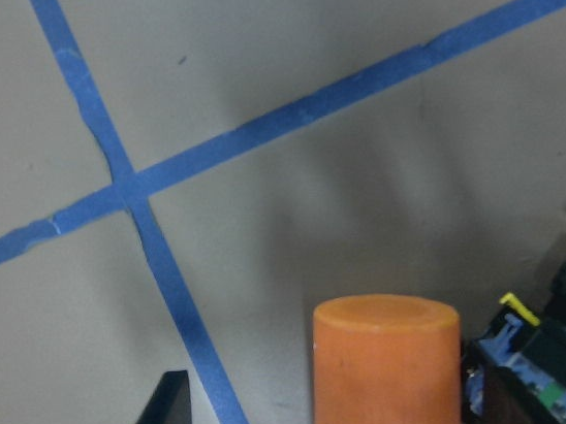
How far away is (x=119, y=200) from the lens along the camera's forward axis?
7.21 inches

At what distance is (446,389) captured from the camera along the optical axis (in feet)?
0.455

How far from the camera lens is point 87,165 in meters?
0.183

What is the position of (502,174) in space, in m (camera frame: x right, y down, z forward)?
(0.080, -0.014, 0.172)

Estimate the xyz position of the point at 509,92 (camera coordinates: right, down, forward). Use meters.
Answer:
(0.082, -0.044, 0.171)

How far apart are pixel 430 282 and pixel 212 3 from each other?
0.131 metres

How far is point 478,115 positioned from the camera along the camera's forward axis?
0.566ft

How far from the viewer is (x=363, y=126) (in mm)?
176

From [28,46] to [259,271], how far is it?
4.83 inches

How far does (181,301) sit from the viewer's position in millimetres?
182

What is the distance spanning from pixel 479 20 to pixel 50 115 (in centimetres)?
16.4

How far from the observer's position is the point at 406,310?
153 millimetres

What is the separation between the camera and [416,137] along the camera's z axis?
0.174m

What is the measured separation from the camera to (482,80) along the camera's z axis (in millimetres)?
172

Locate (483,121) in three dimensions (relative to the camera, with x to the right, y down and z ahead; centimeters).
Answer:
(7.3, -3.3, 17.2)

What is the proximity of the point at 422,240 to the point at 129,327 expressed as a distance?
0.378ft

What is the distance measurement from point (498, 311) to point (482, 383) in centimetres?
5.1

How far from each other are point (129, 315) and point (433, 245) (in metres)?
0.117
